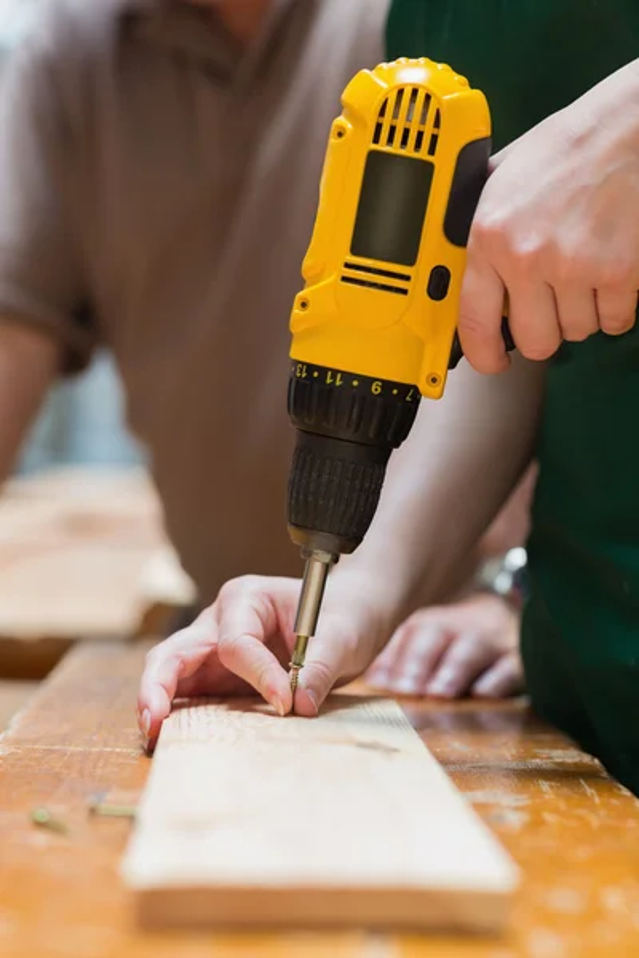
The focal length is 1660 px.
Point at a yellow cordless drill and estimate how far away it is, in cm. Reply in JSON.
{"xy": [379, 299], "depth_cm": 76.6}
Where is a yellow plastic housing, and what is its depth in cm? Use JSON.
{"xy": [333, 264], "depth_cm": 76.7}
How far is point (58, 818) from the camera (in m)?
0.692
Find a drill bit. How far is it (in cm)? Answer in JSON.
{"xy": [309, 607], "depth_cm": 79.1}
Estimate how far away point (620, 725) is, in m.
0.828
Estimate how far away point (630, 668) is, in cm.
80.8
